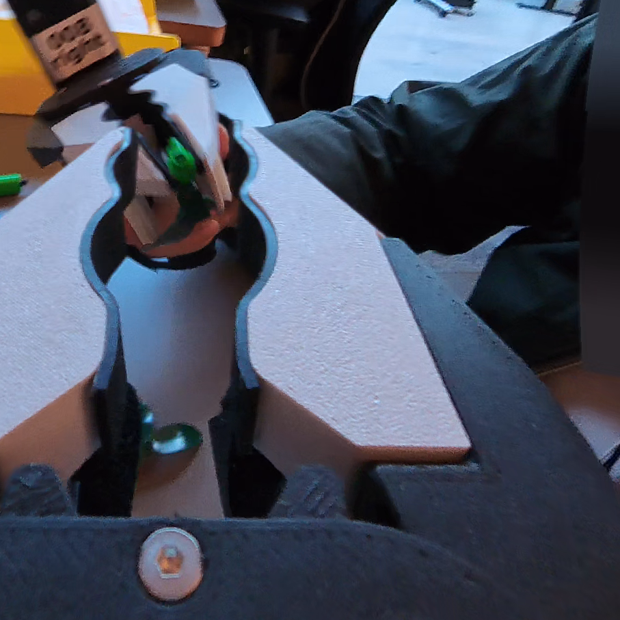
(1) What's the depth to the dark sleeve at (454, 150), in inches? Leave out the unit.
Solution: 16.6
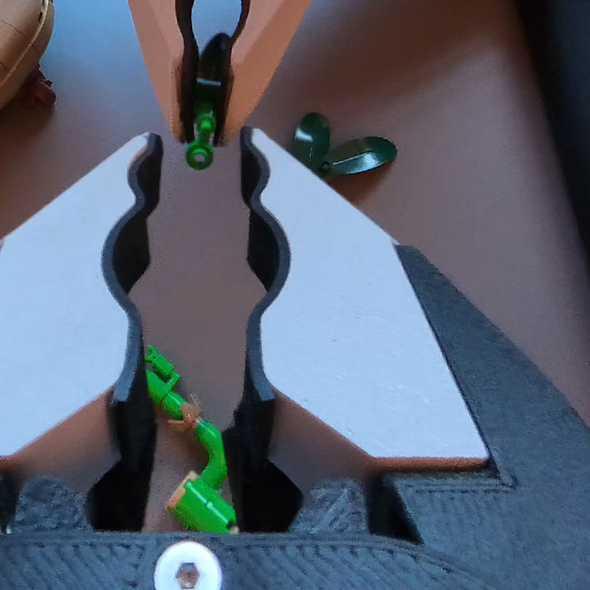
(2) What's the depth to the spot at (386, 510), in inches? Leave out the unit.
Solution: 2.8
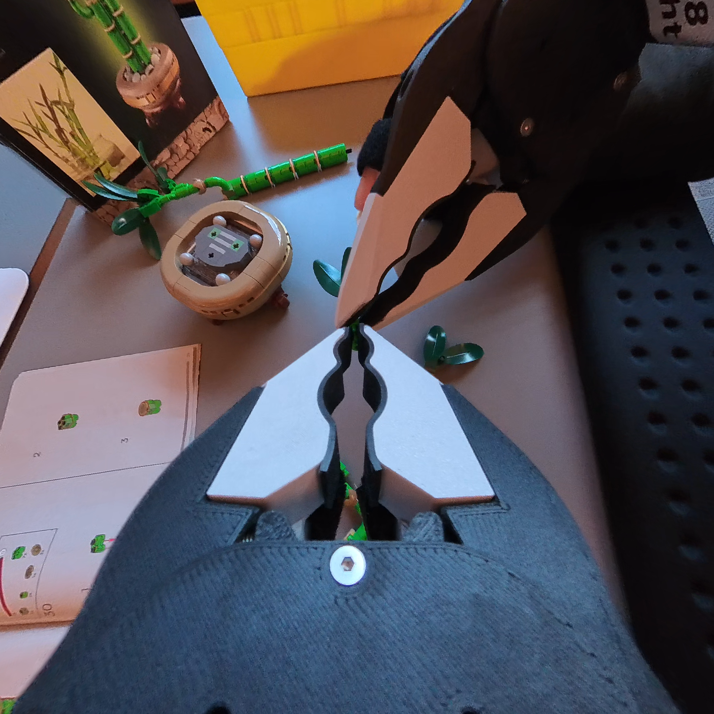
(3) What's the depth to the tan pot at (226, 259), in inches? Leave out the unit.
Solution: 8.8
